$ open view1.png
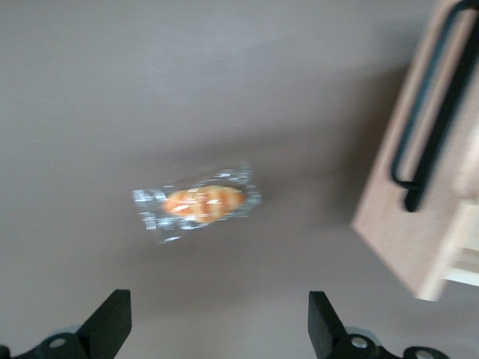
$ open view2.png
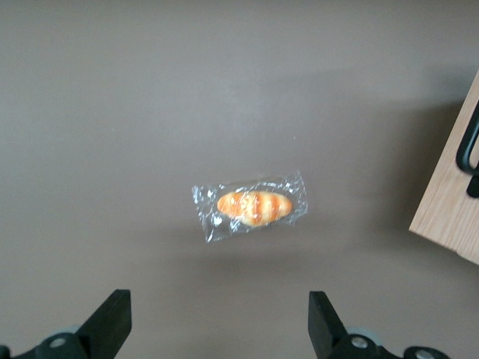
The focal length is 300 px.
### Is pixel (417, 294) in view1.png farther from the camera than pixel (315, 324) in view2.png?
yes

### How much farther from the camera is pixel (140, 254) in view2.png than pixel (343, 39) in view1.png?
8.1 centimeters

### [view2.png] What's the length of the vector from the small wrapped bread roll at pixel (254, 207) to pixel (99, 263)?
about 30.9 centimeters

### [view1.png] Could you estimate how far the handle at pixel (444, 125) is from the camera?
about 27.2 centimeters

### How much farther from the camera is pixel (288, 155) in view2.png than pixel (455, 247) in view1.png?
28.3 centimeters

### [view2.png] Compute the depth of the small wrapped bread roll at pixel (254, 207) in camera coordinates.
about 52.5 centimeters

